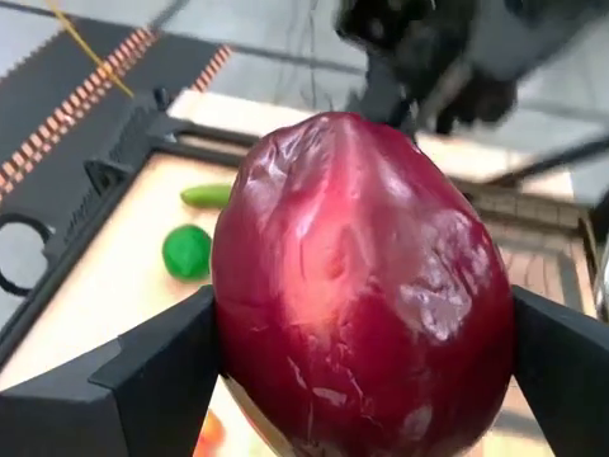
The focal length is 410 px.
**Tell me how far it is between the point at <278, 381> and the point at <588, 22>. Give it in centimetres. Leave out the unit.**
19.0

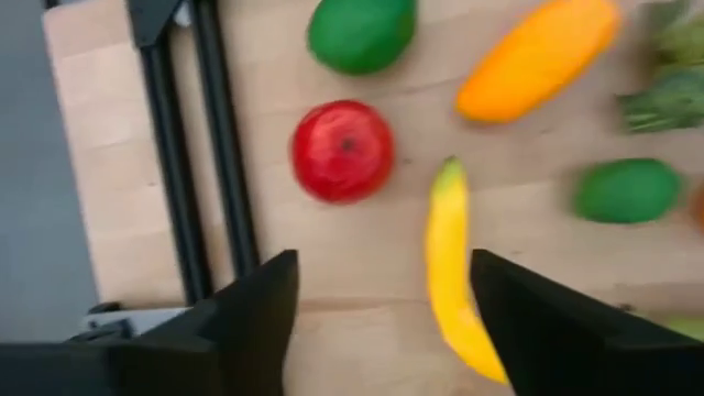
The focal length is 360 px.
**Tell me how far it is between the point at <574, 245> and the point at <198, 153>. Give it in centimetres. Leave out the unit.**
34.0

